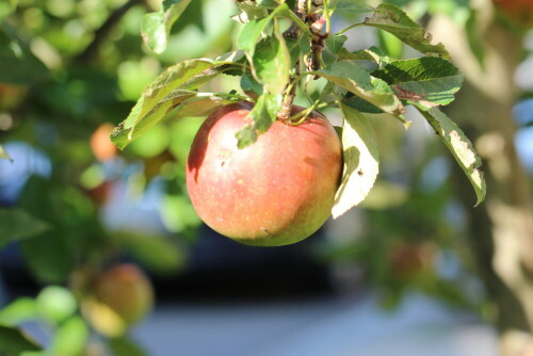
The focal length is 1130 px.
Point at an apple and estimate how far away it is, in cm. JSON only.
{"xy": [264, 177], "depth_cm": 49.7}
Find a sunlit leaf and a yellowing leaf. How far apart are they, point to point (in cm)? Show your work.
Sunlit leaf: pixel (167, 96), depth ~ 50.2 cm
Yellowing leaf: pixel (458, 148), depth ~ 49.1 cm
Offset in the image plane ~ 13.0 cm
Depth offset = 50.2 - 49.1 = 1.1 cm
Straight-line distance = sqrt(offset in the image plane**2 + depth offset**2) = sqrt(13.0**2 + 1.1**2) = 13.0 cm
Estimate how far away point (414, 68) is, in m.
0.51
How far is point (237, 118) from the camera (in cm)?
51.0
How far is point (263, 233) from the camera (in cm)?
50.7
